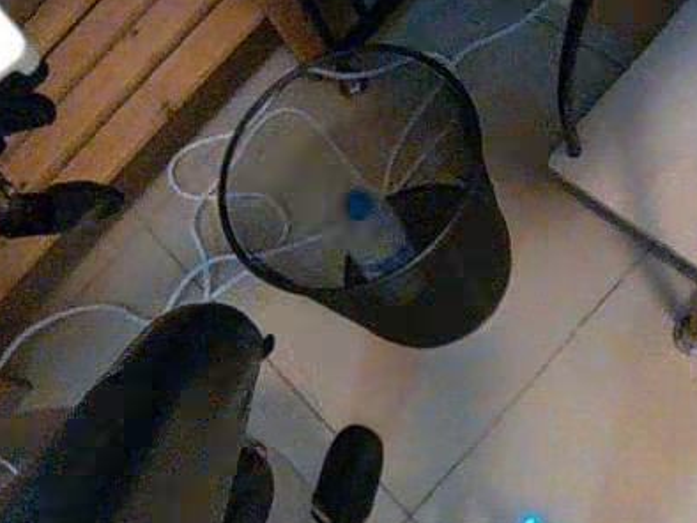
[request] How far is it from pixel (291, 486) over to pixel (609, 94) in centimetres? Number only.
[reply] 51.0
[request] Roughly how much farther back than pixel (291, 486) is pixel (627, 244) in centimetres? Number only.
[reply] 18.2
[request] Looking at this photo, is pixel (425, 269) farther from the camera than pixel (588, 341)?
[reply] No
